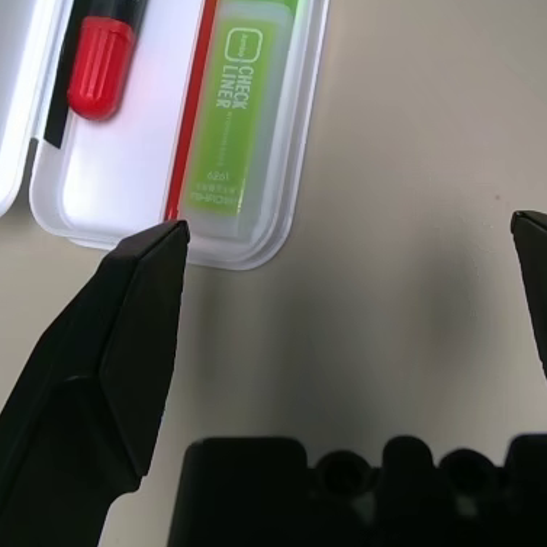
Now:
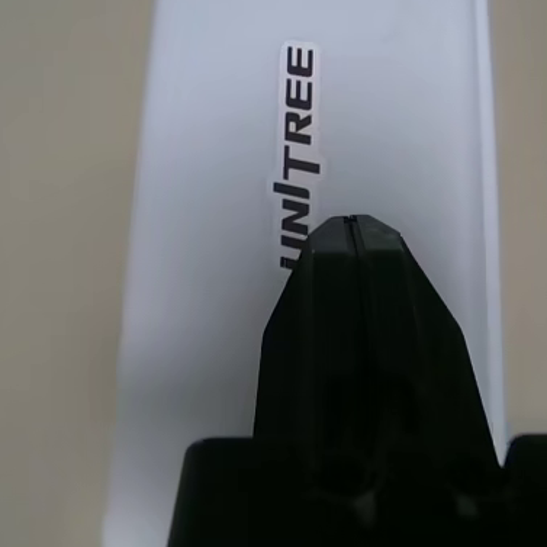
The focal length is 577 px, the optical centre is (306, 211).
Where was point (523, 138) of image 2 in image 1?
out of view
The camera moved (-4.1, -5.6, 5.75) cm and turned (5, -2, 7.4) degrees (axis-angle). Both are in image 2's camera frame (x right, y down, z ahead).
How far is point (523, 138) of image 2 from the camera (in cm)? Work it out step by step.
Same point in image 1: out of view, so can't triangulate
Depth by eye ≈ 14.9 cm
